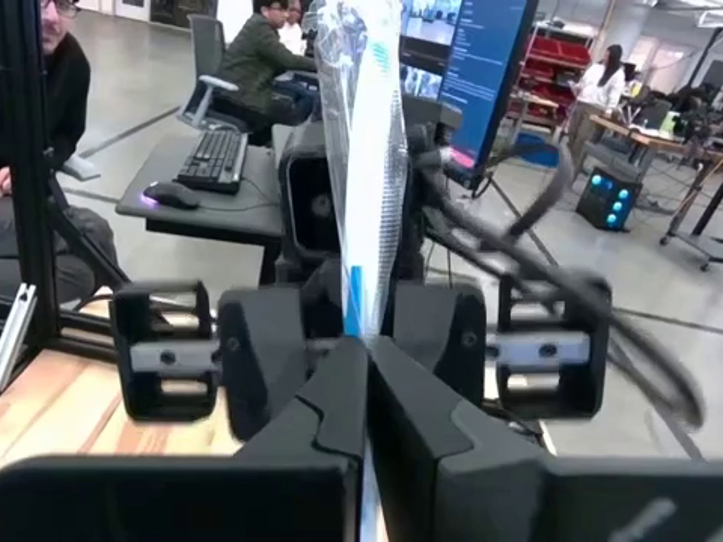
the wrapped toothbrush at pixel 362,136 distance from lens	5 inches.
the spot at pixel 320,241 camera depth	8 inches.
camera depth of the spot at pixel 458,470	2 inches.
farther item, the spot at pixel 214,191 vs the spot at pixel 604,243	The spot at pixel 604,243.
